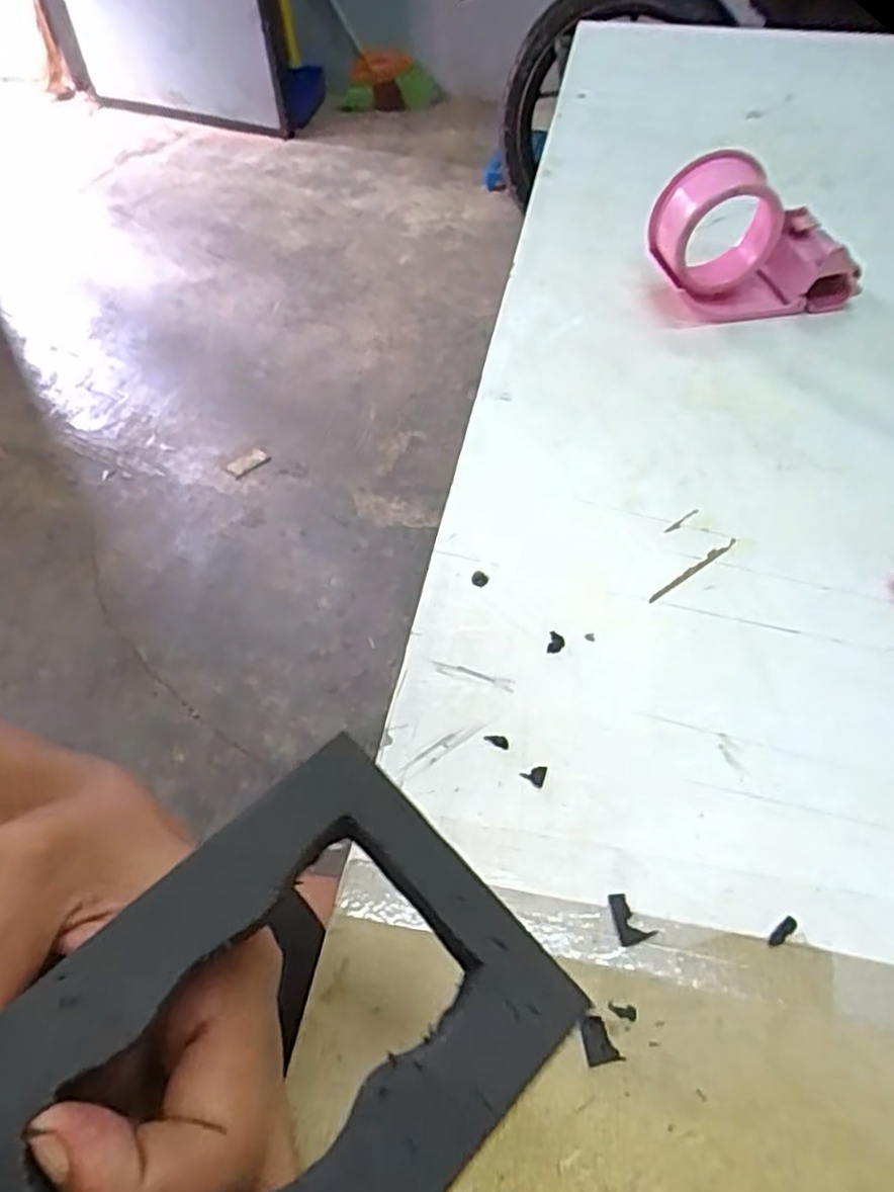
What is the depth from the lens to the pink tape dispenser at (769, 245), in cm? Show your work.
Edge pixels: (648, 252), (850, 254)
Physical span across the view ≈ 12.5 cm
Span in pixels = √((850 - 648)² + (254 - 252)²) = 202 px
Focal length ≈ 730 px
Depth = focal length × physical span / span in pixels = 730 × 12.5 / 202 = 45.2 cm
